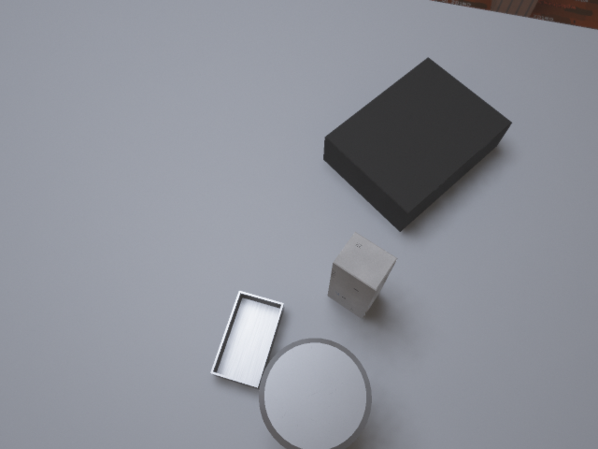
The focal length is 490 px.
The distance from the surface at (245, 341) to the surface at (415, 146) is 24.2 centimetres.
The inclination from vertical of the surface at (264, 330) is 90°.
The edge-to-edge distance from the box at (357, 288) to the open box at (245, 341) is 4.1 centimetres.
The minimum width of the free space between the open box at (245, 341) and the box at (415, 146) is 13.4 centimetres.
